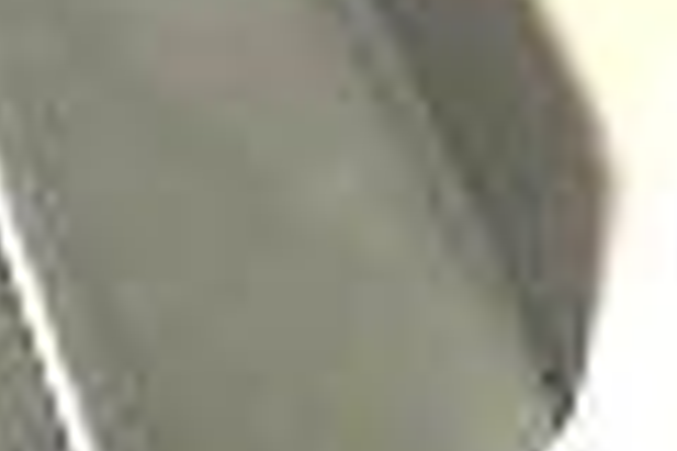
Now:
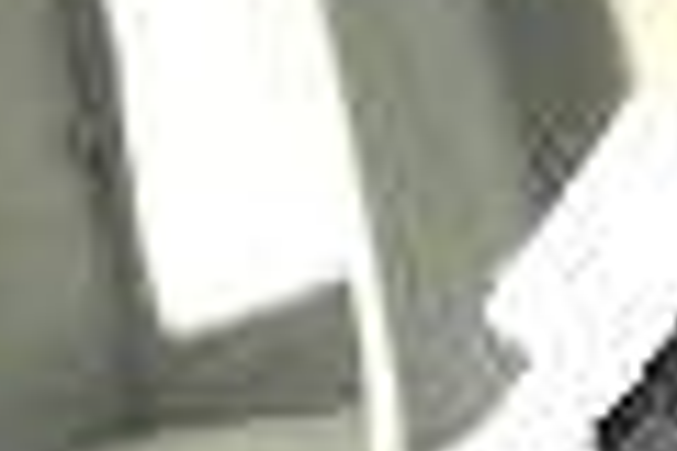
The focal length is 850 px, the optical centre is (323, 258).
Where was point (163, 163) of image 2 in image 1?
hidden
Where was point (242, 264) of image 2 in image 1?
hidden
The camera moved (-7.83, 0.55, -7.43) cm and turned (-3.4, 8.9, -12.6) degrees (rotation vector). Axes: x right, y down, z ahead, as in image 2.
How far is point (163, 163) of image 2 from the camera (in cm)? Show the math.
Same point in image 1: hidden, so can't triangulate
Depth by eye: about 43.0 cm
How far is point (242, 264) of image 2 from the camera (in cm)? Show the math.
Same point in image 1: hidden, so can't triangulate
Depth by eye: about 40.8 cm
